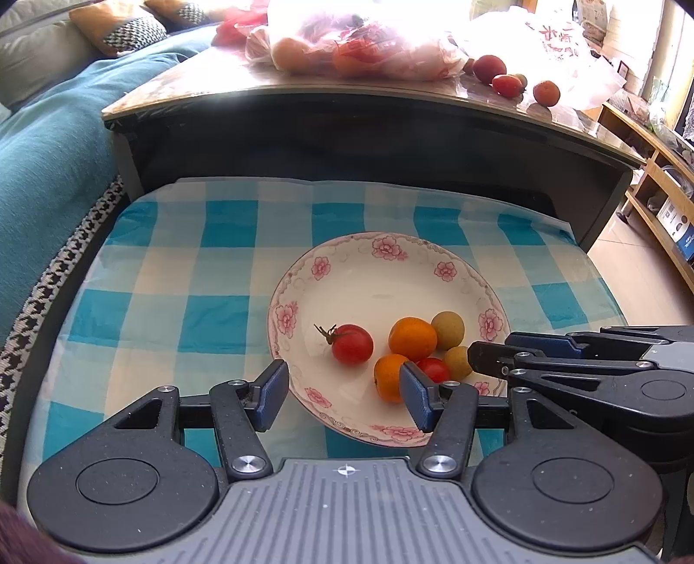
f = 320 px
I need to know which of the spot at [475, 45] and the spot at [83, 228] is farther from the camera.
a) the spot at [475, 45]
b) the spot at [83, 228]
Answer:
a
What's the z-distance of the spot at [263, 300] from the camera?
a) 27 cm
b) 13 cm
Answer:
a
closest to cam between the spot at [435, 336] and the spot at [453, 122]?
a) the spot at [435, 336]
b) the spot at [453, 122]
Answer:
a
How far does the spot at [344, 279] lie from the point of view of this shot?
a) 44 cm
b) 27 cm
Answer:
b
